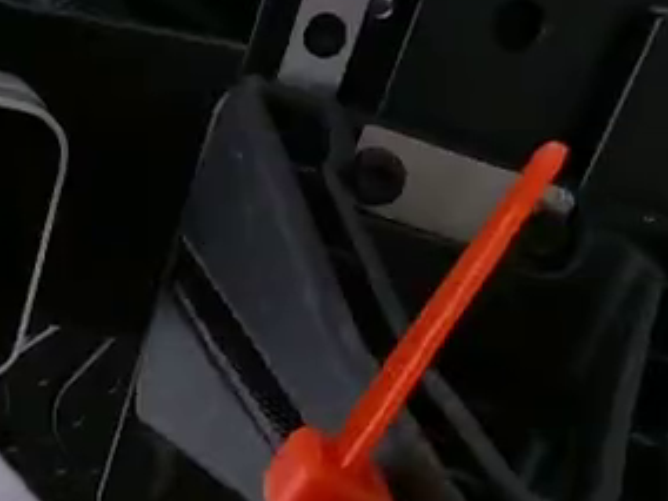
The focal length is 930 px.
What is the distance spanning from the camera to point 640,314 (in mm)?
107

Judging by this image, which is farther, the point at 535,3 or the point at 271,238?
the point at 535,3

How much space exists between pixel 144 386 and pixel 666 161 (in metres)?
0.074

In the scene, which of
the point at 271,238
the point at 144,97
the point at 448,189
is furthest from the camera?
the point at 144,97

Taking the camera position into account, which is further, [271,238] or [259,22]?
[259,22]

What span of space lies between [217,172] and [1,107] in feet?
0.101

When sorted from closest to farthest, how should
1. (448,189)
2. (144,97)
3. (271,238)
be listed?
(271,238), (448,189), (144,97)

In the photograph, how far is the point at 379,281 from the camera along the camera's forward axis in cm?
9.1

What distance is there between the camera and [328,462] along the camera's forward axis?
0.066 metres

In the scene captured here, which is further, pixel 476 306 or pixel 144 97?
pixel 144 97

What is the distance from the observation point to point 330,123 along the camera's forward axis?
112 mm

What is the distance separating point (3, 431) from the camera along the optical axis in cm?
22.5

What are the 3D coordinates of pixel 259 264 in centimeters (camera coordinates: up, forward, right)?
(-0.2, 9.9, -0.8)

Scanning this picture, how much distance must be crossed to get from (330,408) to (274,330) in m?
0.014

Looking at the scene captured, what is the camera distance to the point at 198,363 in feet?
0.360

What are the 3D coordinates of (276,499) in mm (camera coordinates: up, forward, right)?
(-18, 67, -4)

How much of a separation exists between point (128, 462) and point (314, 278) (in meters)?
0.062

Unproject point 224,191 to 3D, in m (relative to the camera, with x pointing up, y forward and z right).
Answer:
(0.007, 0.111, -0.013)

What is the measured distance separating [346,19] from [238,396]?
59mm

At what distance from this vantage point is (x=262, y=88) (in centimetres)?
11.5

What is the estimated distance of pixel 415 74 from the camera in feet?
0.429

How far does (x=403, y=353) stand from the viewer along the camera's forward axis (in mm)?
76

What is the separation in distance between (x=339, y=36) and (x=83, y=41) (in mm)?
37
